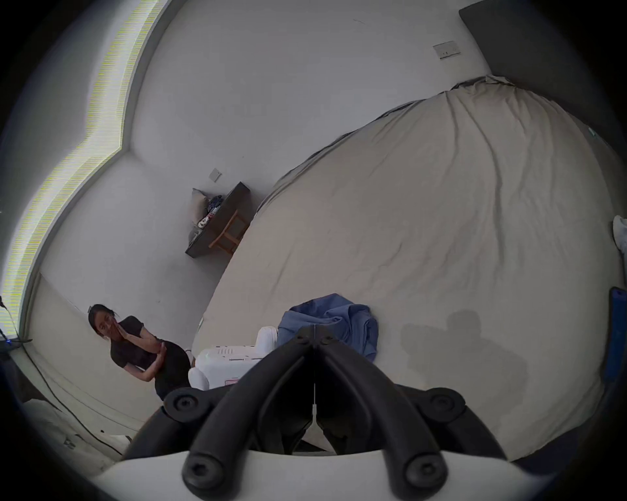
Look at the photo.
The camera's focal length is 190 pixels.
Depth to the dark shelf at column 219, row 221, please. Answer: 140.8 cm.
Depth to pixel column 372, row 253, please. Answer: 41.1 cm.
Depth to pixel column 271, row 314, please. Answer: 52.5 cm.
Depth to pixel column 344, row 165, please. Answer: 81.2 cm.
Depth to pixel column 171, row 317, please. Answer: 157.0 cm.
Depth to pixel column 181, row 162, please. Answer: 153.3 cm.
